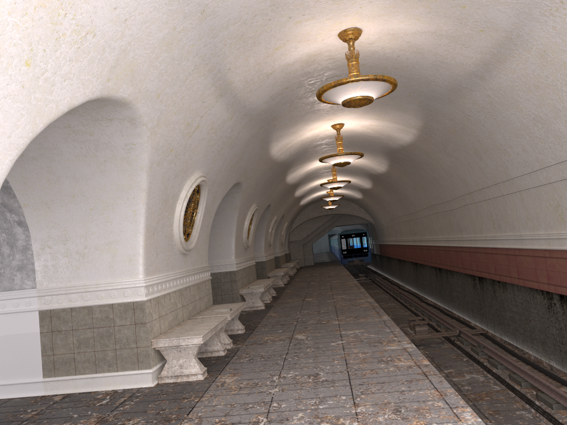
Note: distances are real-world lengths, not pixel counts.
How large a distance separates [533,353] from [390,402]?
19.6ft

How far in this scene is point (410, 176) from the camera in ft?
47.1

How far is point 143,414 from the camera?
181 inches

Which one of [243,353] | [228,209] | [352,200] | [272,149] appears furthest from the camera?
[352,200]

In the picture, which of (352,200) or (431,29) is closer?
(431,29)

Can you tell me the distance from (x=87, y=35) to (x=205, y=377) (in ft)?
13.0

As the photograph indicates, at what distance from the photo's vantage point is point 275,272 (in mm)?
17958

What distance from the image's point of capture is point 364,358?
5.90 meters

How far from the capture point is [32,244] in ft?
18.9

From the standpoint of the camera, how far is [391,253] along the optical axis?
995 inches

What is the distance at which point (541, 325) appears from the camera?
8.44 metres

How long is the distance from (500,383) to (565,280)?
2.01m

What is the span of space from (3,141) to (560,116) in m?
6.00

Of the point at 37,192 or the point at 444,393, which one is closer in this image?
the point at 444,393

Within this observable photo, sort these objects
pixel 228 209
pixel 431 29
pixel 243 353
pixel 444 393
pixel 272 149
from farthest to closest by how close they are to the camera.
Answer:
1. pixel 228 209
2. pixel 272 149
3. pixel 243 353
4. pixel 431 29
5. pixel 444 393

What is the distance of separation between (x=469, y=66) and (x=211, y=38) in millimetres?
3643

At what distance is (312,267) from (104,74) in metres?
26.5

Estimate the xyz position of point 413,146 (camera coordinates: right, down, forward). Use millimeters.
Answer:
(3054, -1550, 11501)

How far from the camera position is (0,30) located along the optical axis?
269cm

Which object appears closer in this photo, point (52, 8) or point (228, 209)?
point (52, 8)

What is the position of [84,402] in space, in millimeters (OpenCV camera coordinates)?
(-2110, 2016, 5220)

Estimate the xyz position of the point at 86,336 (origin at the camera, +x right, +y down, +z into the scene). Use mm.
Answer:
(-2279, 1440, 5686)

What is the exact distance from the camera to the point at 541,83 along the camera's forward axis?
585 cm
